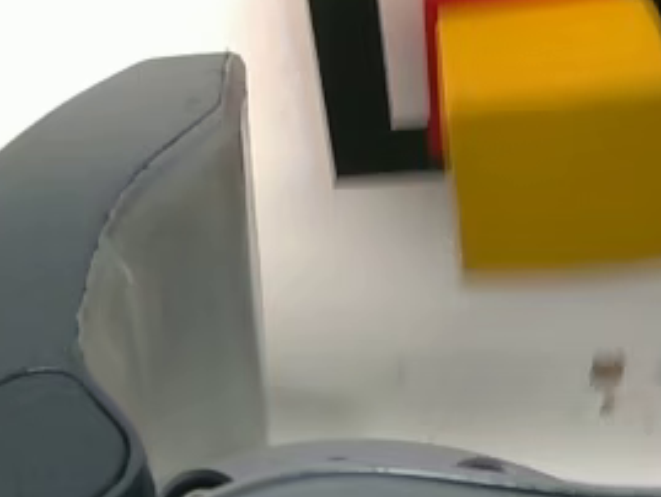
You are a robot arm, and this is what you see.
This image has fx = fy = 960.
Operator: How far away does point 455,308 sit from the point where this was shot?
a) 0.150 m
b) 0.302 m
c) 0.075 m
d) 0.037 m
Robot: b
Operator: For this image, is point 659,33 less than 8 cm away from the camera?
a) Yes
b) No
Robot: b
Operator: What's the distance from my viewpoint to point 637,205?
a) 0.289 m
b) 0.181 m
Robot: b
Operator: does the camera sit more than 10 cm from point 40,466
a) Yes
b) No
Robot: b
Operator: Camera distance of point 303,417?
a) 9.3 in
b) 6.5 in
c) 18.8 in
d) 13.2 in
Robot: d
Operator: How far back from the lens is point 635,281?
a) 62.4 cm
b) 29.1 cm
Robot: b
